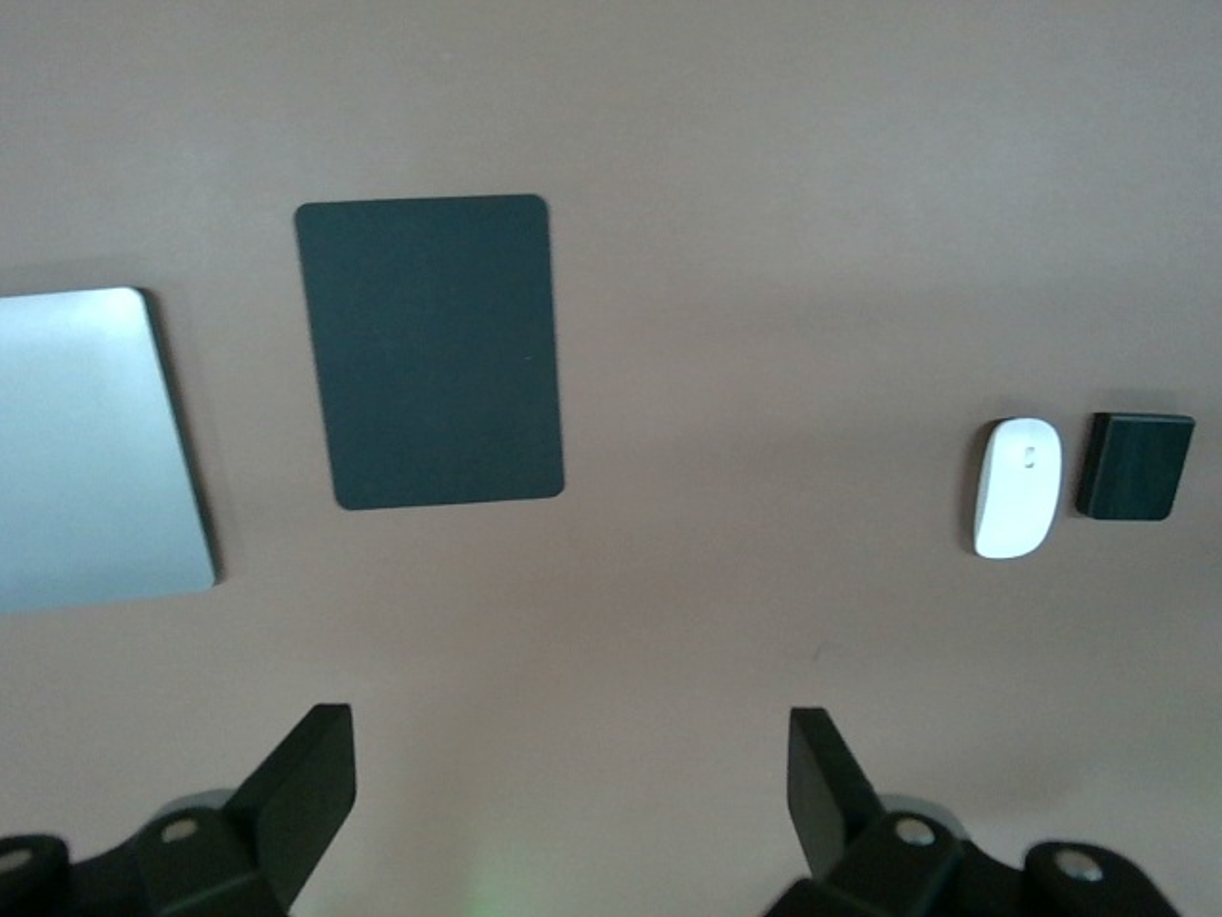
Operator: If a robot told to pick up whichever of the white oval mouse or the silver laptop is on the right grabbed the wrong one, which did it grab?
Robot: the silver laptop
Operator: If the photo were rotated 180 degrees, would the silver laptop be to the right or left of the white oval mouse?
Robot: right
